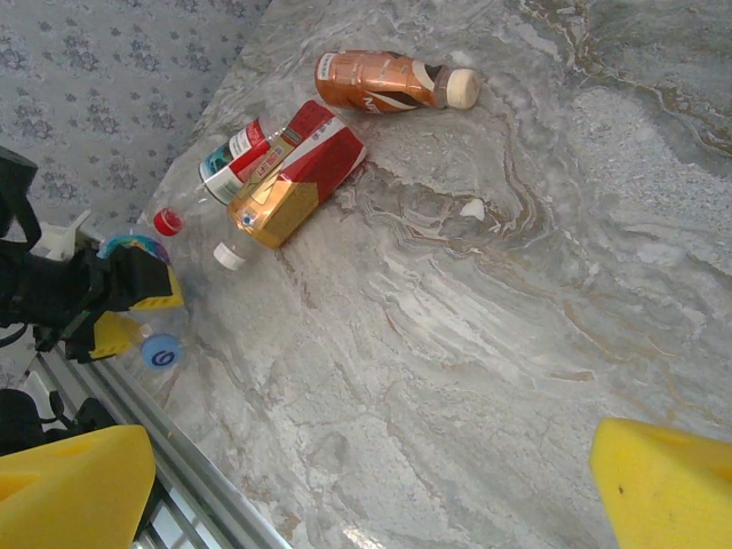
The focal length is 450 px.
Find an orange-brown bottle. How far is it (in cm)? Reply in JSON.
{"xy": [361, 80], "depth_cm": 42.1}
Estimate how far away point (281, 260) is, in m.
0.46
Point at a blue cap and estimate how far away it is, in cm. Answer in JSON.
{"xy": [161, 348], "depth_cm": 46.3}
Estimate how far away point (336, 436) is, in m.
0.34
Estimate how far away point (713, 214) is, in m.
0.27
